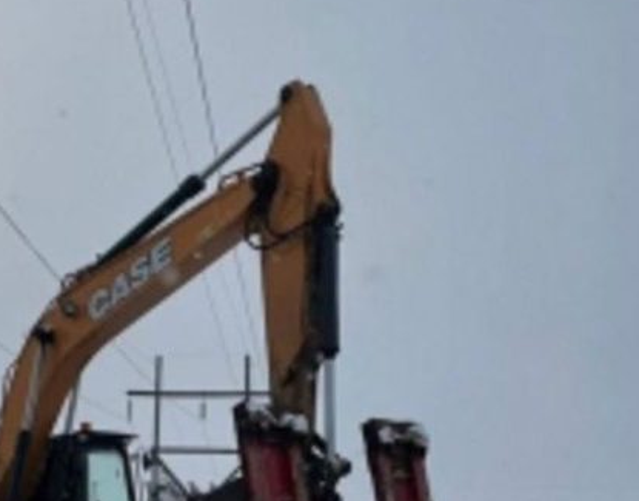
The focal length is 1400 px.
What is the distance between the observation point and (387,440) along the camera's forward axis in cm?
1300

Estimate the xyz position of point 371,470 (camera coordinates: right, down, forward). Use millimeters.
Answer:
(480, 2016, 12868)

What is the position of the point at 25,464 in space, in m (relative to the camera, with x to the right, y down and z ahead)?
(-3.25, 2.37, 15.20)

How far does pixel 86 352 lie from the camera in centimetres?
1495

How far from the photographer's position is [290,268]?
12.4 m

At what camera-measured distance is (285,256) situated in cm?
1248

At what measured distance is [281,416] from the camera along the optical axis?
11.7 meters

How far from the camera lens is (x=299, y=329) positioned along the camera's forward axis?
12.1m

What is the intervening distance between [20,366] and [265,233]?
4.13m

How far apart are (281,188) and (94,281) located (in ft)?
9.77

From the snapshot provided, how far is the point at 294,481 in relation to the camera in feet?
38.2

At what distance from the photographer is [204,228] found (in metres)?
13.6

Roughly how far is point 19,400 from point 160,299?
7.70 ft

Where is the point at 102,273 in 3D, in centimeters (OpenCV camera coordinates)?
(-229, 24, 1472)

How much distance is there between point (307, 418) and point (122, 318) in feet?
11.0

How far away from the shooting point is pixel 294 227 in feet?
41.1
